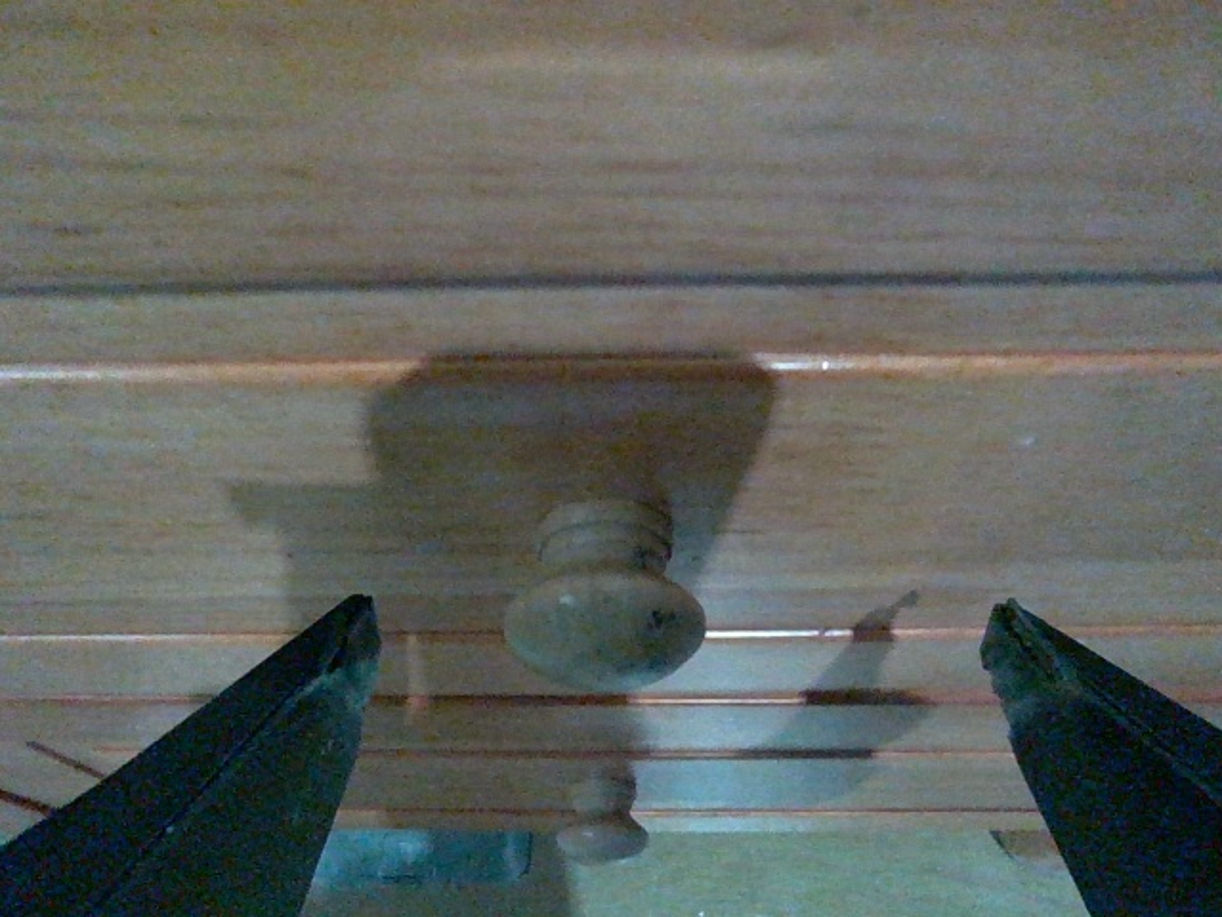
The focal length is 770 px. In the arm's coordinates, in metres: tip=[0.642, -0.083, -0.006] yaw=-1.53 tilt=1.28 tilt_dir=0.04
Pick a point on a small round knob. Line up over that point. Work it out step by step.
Small round knob: at (604, 625)
Spot straight below the gripper: (677, 629)
Gap right in the picture ≈ -0.010 m
Gap up in the picture ≈ -0.009 m
Picture right, in the arm's axes = (cos(yaw), sin(yaw)) = (cos(-1.53), sin(-1.53)) = (0.041, -0.999)
Picture up, in the arm's axes = (-sin(yaw), cos(yaw)) = (0.999, 0.041)
Move = gap right · picture right + gap up · picture up = -0.010 · (0.041, -0.999) + (-0.009) · (0.999, 0.041) = (-0.009, 0.010) m
Target = tip + move = (0.642, -0.083) + (-0.009, 0.010) = (0.633, -0.073) m
Distance to move = √((-0.009)² + 0.010²) = 0.013 m
Lined up before the move (within 0.02 m)? 0.013 < 0.02, so yes
